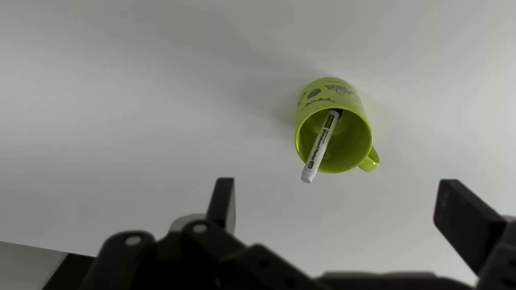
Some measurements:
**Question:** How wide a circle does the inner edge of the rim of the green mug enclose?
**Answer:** 8.2 cm

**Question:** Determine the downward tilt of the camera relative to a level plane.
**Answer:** 61 deg

